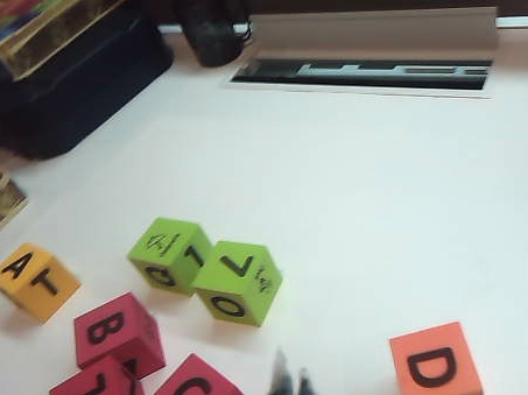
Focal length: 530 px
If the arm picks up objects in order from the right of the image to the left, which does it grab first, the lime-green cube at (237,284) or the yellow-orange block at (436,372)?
the yellow-orange block
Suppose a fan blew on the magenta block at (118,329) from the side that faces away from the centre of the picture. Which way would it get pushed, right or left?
right
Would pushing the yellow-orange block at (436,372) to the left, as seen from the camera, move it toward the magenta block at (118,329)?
yes
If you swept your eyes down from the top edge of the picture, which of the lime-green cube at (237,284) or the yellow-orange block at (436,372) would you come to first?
the lime-green cube
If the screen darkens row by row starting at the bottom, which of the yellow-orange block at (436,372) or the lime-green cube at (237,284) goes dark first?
the yellow-orange block
